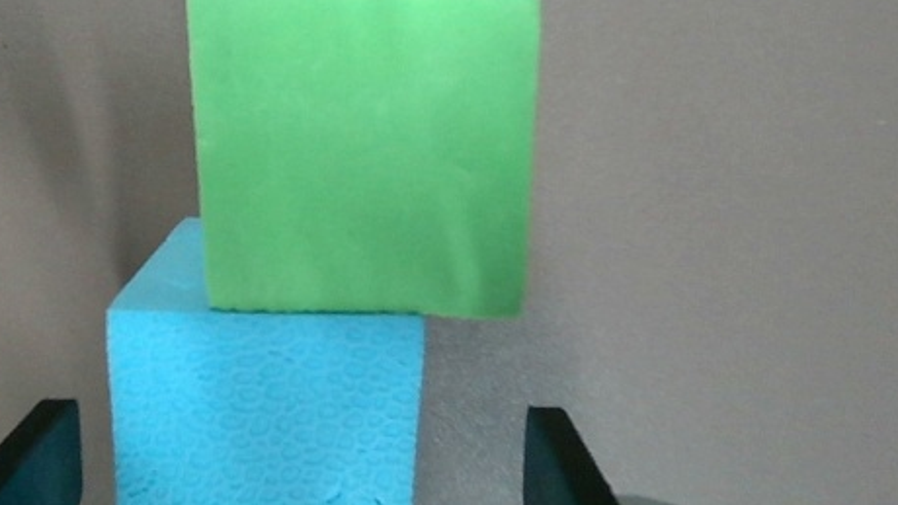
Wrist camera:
how much do we translate the arm in the plane perpendicular to the gripper's axis to target the green cube located at [364, 151]
Tell me briefly. Adjust 0.013 m to the right and 0.066 m up.
how much do we translate the arm in the plane perpendicular to the gripper's axis to target the loose light blue cube located at [268, 443]
Tell me briefly. Adjust 0.006 m to the left and 0.010 m up.
